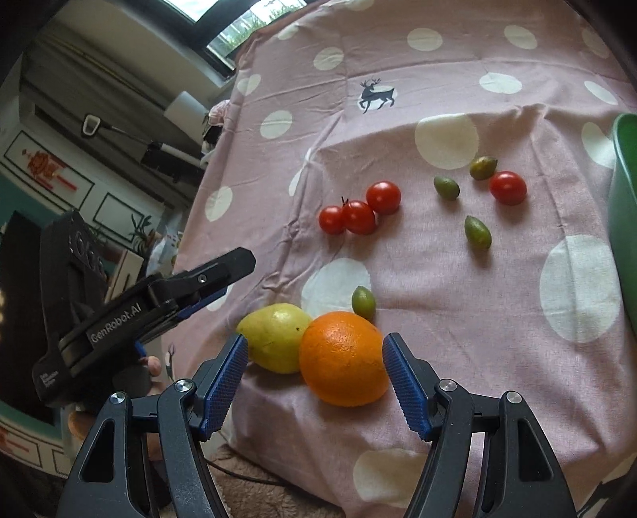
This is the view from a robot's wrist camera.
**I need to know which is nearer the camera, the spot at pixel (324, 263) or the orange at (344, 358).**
orange at (344, 358)

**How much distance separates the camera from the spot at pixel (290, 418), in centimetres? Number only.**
14.7

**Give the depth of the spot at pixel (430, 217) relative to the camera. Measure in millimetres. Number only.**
186

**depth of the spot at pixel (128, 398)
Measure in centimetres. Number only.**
6.1

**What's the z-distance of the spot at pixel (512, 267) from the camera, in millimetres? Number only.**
128

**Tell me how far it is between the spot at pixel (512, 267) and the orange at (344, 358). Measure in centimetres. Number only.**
12.8

